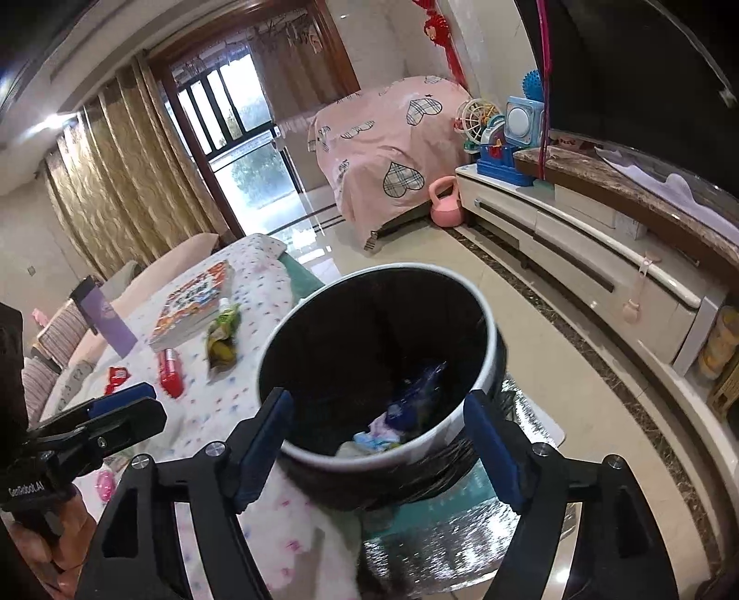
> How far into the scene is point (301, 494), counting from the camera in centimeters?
17.1 cm.
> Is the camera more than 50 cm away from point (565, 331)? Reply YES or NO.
YES.
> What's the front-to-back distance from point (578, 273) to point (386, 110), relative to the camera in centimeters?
62.9 cm.
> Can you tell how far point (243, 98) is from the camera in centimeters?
245.1 cm.
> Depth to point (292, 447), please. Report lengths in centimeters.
16.2 cm.
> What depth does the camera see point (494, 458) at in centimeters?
7.7 cm.
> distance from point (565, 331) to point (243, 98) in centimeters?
393.5 cm.
